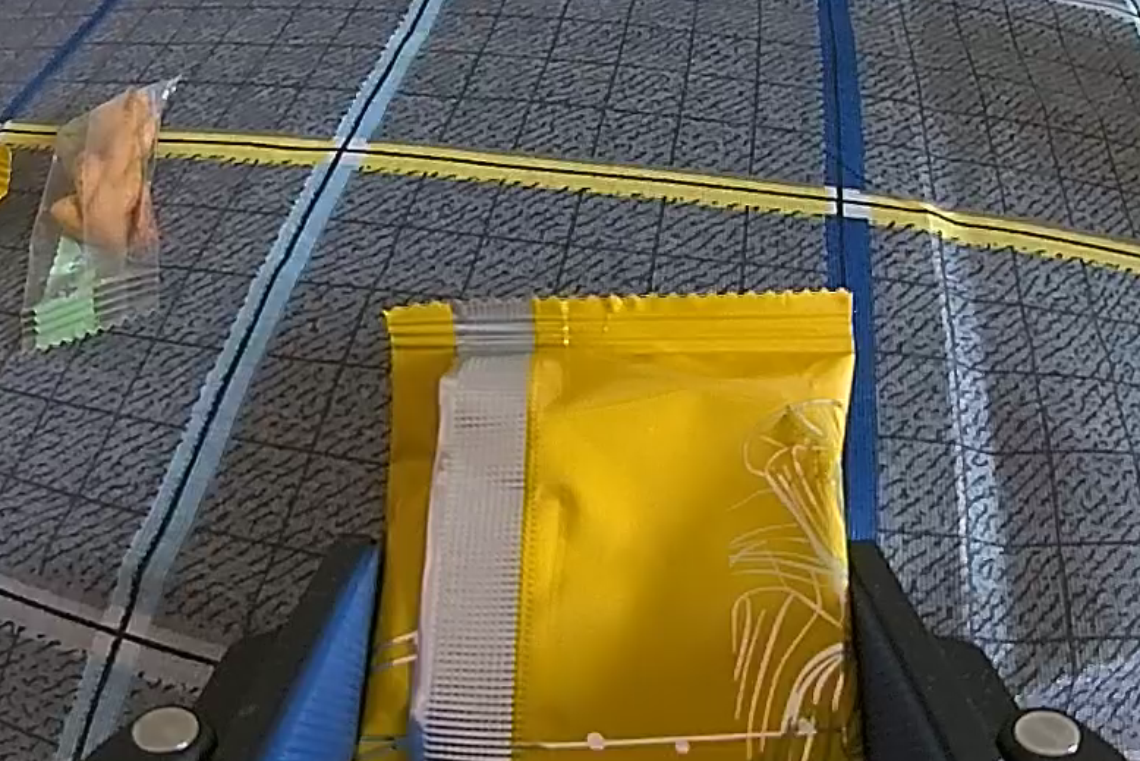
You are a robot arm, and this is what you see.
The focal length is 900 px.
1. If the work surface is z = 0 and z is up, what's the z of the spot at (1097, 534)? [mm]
0 millimetres
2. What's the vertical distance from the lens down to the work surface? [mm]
120 millimetres
